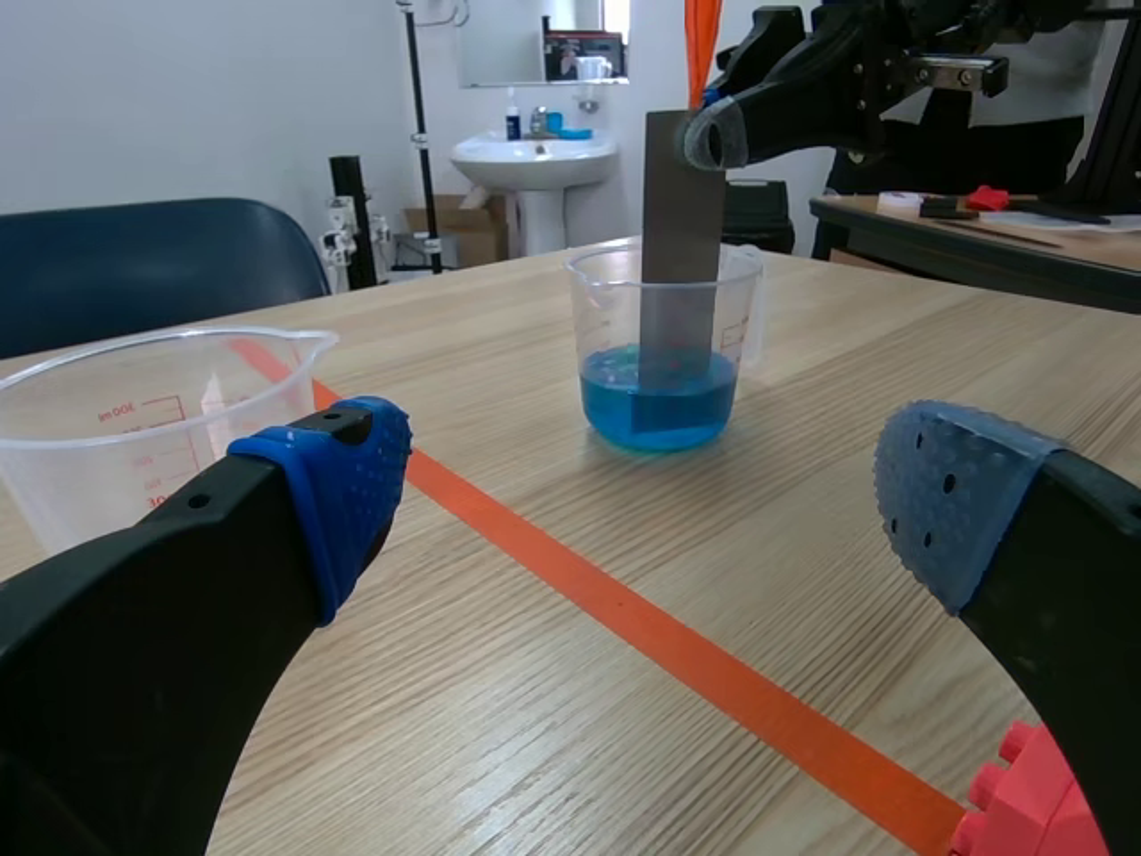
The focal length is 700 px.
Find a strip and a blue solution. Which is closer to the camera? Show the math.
Strip: at (888, 794), depth ~ 17.6 cm
Blue solution: at (680, 414), depth ~ 33.3 cm
Comparison: 17.6 < 33.3
Closer: strip
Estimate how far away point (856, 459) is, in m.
0.34
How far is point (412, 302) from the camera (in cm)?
60.7
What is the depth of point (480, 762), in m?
0.19
